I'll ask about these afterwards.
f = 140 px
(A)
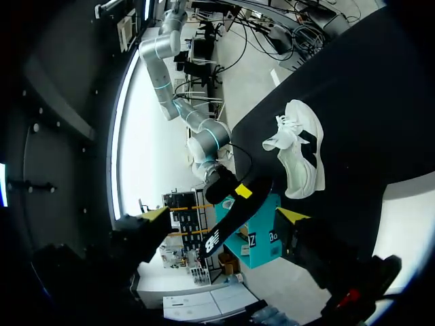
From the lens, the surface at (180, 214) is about 104.5 inches away.
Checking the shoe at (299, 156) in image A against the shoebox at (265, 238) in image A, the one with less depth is the shoe.
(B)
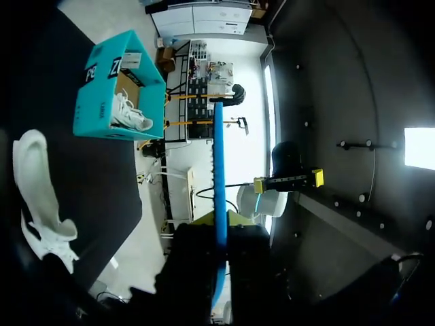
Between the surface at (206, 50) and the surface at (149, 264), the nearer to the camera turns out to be the surface at (149, 264).
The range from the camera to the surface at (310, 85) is 97.6 inches.
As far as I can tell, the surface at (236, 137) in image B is 124.2 inches from the camera.
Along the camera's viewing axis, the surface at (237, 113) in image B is 123.3 inches out.
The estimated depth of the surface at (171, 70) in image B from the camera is 108.3 inches.
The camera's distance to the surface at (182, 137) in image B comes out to 117.4 inches.
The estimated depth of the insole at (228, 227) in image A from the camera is 11.3 inches.
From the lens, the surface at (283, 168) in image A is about 19.7 inches away.
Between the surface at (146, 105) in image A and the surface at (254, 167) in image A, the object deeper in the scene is the surface at (146, 105) in image A.
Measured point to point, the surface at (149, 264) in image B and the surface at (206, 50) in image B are 180.5 inches apart.
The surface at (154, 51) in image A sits 16.6 inches from the camera.
